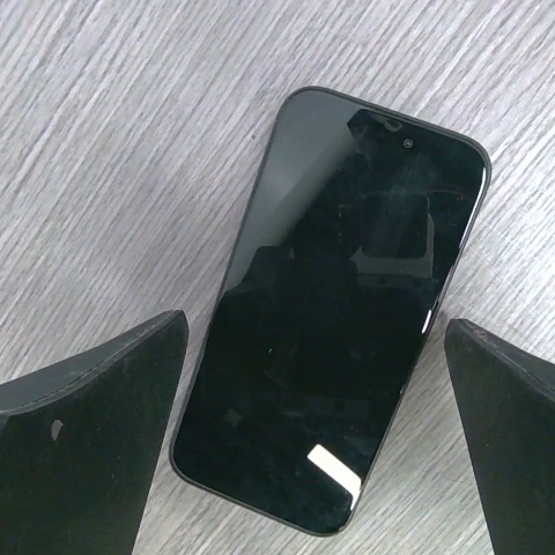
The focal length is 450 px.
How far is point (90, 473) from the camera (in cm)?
9.2
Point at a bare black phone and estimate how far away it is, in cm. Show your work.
Position in the image: (331, 311)
Opposite edges: (258, 513), (396, 111)
Size in pixels = sqrt((396 - 258)^2 + (513 - 111)^2) = 425 px
Physical size: about 15.1 cm
Distance = focal length * physical size / size in pixels = 450 * 15.1 / 425 = 16.0 cm
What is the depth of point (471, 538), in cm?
16.2
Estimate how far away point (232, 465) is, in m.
0.17
